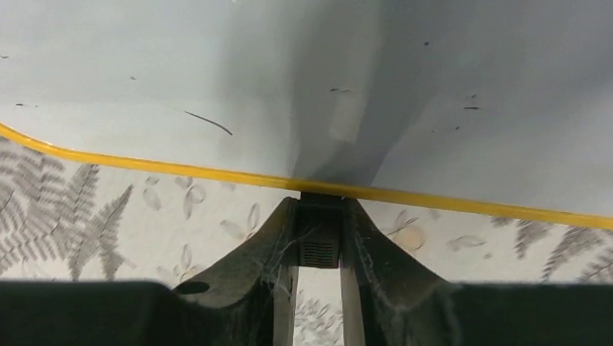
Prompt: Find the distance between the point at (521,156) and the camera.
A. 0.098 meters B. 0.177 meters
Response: A.

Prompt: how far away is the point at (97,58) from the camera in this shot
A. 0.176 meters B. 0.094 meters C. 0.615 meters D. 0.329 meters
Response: B.

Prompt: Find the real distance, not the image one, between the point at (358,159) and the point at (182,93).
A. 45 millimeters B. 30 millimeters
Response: A.

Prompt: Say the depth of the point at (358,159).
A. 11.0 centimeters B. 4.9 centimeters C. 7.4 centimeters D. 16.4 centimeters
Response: A.

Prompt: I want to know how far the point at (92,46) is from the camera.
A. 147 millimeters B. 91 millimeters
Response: B.

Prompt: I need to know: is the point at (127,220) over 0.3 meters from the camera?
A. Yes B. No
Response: B.

